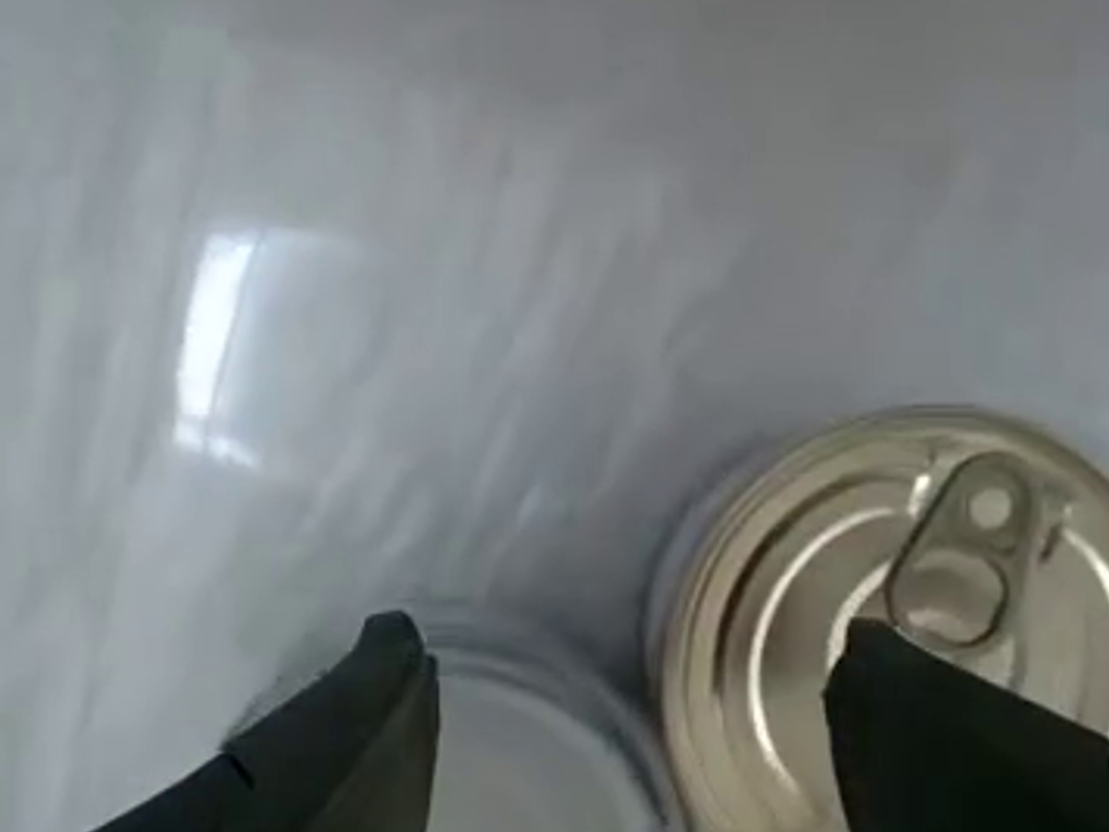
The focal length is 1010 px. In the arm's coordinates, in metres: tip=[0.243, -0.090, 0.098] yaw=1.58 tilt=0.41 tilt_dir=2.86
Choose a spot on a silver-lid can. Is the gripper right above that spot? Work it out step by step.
Silver-lid can: at (932, 521)
Going straight down, the gripper lands at: (535, 618)
Offset right in the image ≈ 0.061 m
Offset up in the image ≈ 0.017 m
Image right, in the arm's axes = (cos(yaw), sin(yaw)) = (cos(1.58), sin(1.58)) = (-0.009, 1.000)
Image up, in the arm's axes = (-sin(yaw), cos(yaw)) = (-1.000, -0.009)
Move = offset right × image right + offset up × image up = 0.061 × (-0.009, 1.000) + 0.017 × (-1.000, -0.009) = (-0.018, 0.061) m
Goal = tip + move = (0.243, -0.090) + (-0.018, 0.061) = (0.225, -0.029) m
Length of the move = √((-0.018)² + 0.061²) = 0.064 m
Lined up (within 0.02 m)? 0.064 ≥ 0.02, so no
